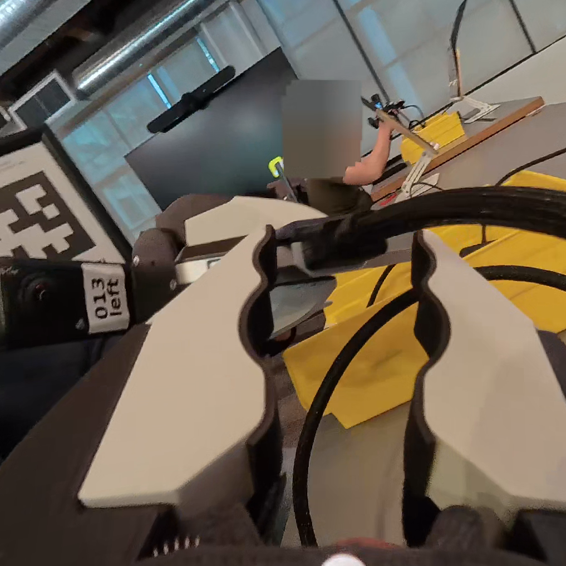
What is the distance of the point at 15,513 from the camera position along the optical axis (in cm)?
6.6

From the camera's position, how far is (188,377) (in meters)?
0.084

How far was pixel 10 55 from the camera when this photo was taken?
3.576m

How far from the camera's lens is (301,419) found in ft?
1.823

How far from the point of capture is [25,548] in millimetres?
62

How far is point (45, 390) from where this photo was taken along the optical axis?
18.83 inches

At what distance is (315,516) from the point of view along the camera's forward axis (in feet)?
1.127
